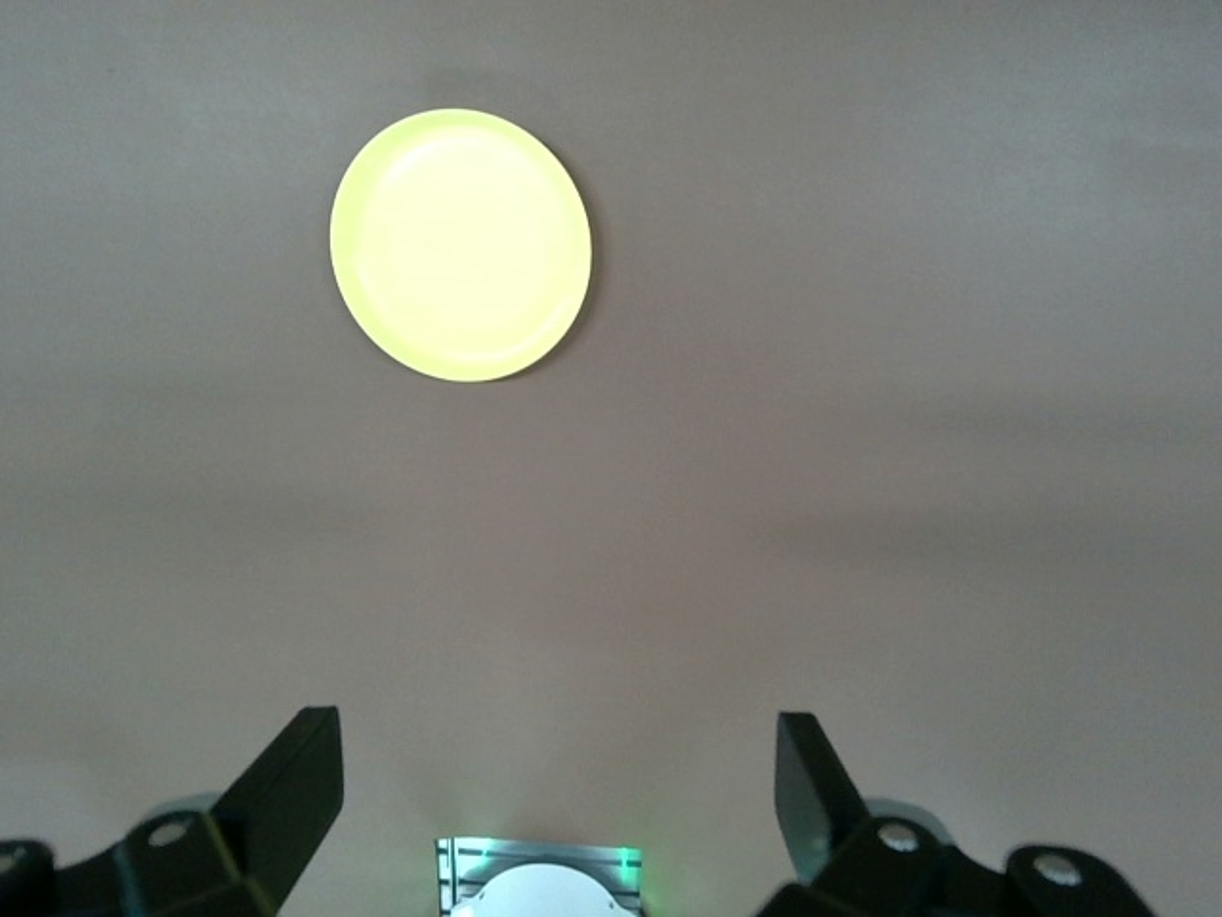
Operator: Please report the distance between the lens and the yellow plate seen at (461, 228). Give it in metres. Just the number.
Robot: 0.53
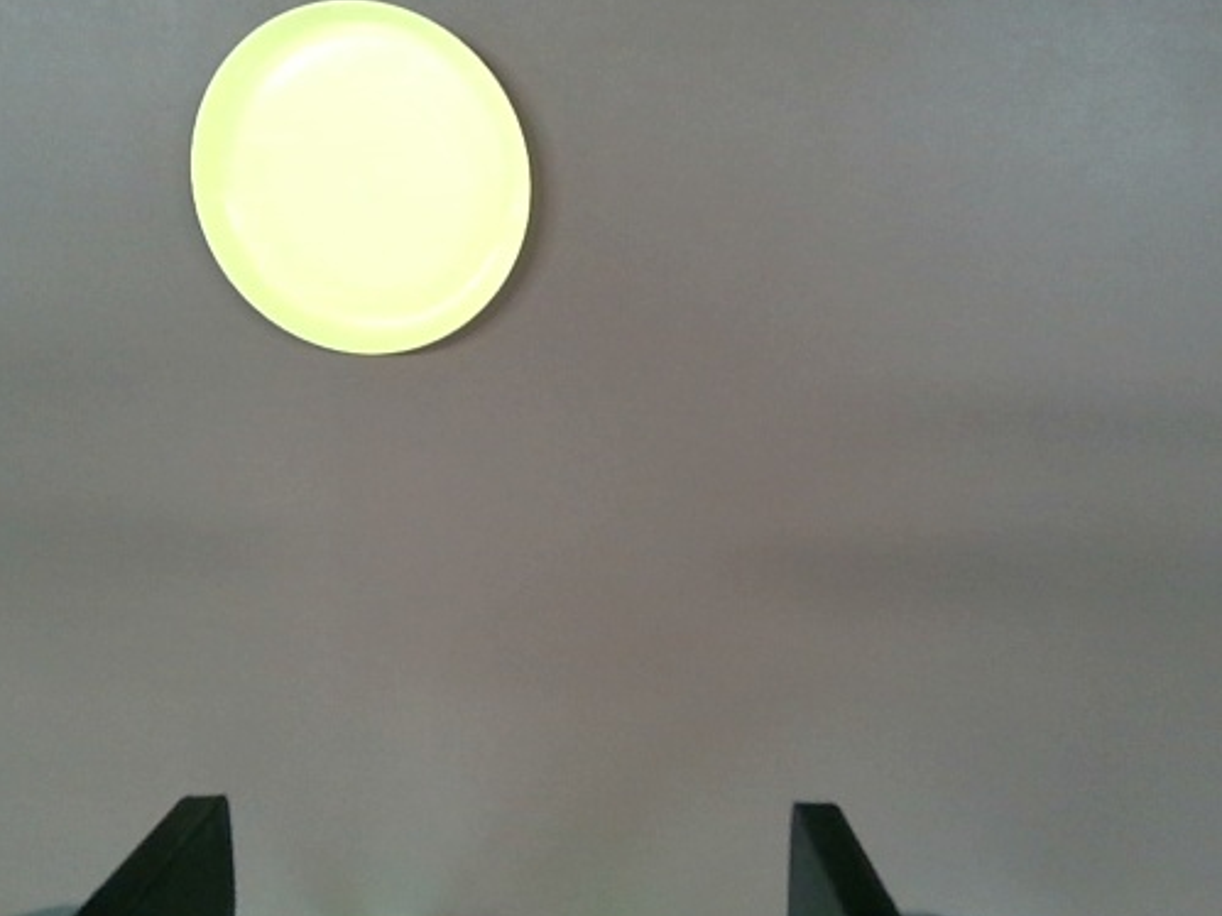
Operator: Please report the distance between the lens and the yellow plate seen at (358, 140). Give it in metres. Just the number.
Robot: 0.52
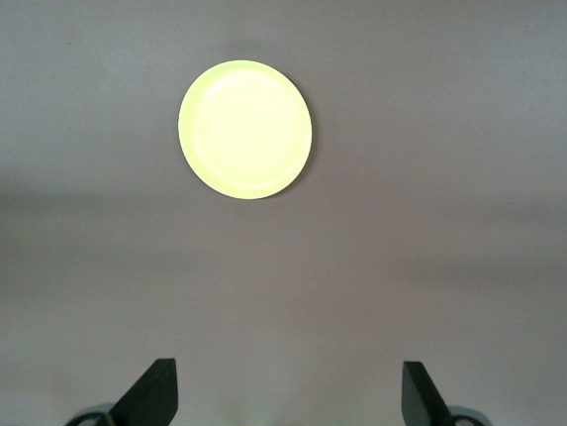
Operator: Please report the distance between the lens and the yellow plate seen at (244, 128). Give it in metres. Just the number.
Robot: 0.54
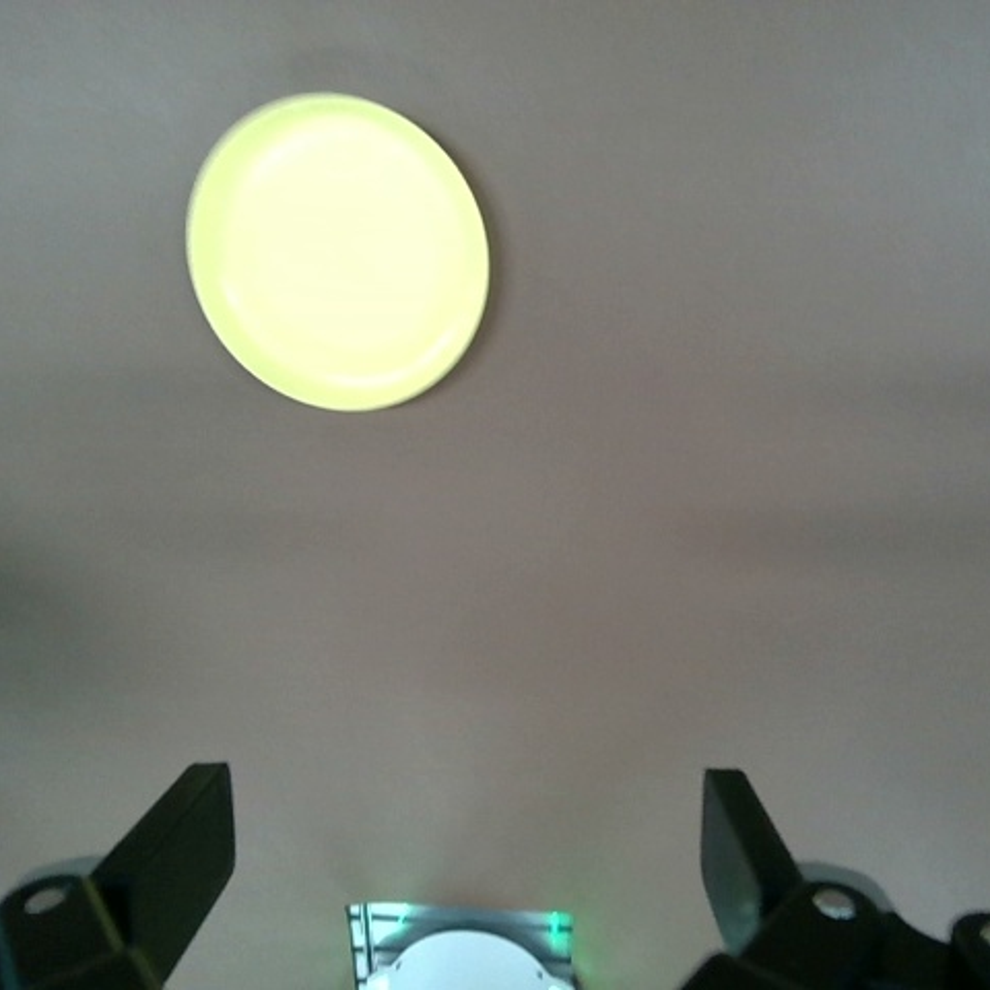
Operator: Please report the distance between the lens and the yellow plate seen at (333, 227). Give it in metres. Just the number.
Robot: 0.49
